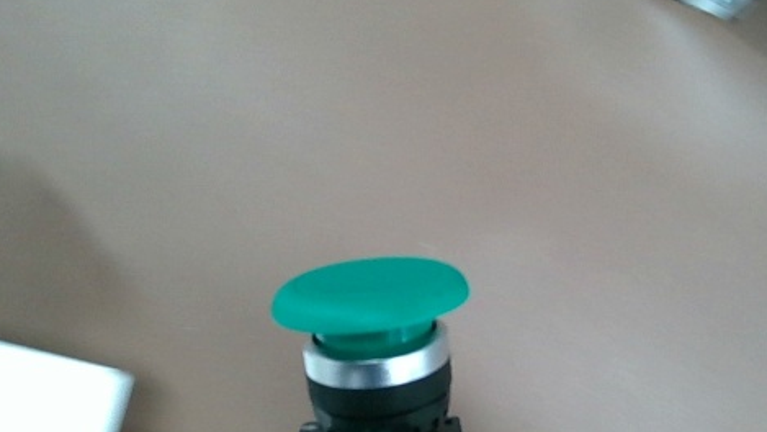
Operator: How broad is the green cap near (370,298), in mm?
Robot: 36 mm.
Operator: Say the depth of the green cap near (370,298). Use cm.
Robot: 12.1 cm.
